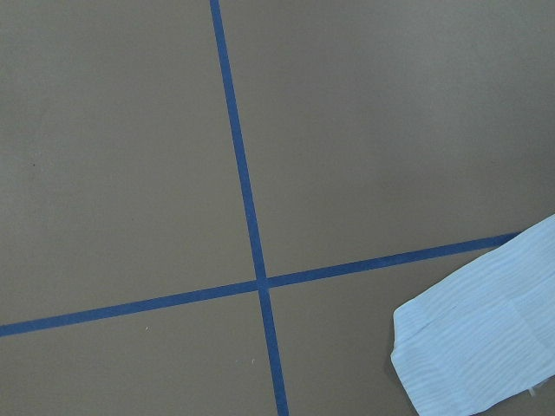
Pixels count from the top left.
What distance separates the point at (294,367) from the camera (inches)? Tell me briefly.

From where the picture was taken, the point at (294,367) is about 14.6 inches away.

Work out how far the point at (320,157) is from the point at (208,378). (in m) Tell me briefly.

The 3D distance between the point at (320,157) and the point at (208,378) comes to 0.239 metres.

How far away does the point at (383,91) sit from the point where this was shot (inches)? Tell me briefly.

Measured from the camera, the point at (383,91) is 17.0 inches away.

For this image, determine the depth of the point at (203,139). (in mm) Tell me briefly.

The estimated depth of the point at (203,139) from the camera is 418 millimetres.

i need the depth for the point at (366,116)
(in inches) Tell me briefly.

Looking through the camera, the point at (366,116) is about 16.8 inches away.

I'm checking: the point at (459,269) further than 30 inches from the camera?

no

